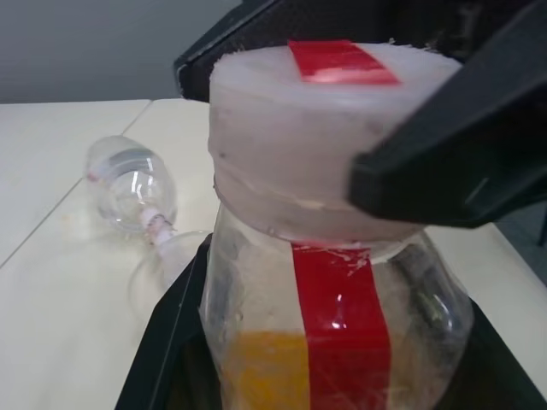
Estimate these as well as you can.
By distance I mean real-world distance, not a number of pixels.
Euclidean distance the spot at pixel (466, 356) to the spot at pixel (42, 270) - 29.9 centimetres
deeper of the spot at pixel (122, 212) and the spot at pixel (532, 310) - the spot at pixel (122, 212)
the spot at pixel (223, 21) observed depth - 6.7 centimetres
